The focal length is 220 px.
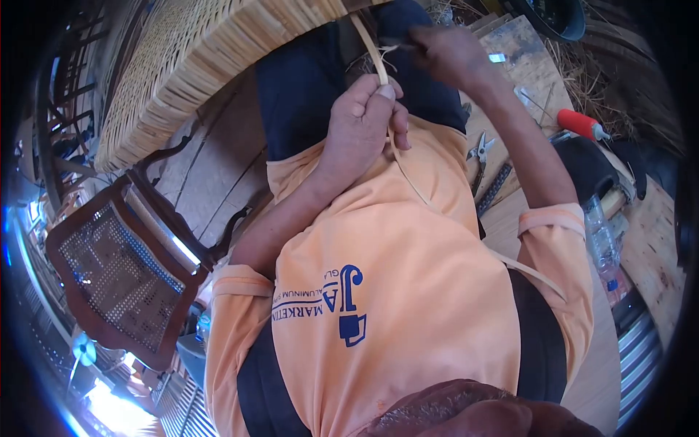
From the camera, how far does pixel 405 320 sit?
0.495ft

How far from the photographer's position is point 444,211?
0.236 m

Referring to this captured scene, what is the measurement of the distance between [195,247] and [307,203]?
69.8 centimetres

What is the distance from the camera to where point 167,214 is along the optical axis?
0.609m

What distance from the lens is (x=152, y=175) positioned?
105.2 cm

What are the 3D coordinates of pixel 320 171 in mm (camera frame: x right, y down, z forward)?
(-30, -44, 223)

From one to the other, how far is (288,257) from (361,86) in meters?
0.182

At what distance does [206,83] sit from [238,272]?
237 mm

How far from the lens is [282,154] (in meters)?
0.336

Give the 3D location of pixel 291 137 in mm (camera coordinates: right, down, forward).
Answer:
(-93, -122, 328)

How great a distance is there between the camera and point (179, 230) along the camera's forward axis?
0.633m

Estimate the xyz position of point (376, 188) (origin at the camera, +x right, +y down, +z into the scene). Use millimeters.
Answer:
(25, -27, 222)

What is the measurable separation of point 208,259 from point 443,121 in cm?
84.4

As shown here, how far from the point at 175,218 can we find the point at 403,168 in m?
0.802

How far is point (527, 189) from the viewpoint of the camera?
9.25 inches

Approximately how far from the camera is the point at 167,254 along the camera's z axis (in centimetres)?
66.9

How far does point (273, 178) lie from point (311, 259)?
23.1cm

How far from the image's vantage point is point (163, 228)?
0.601 meters
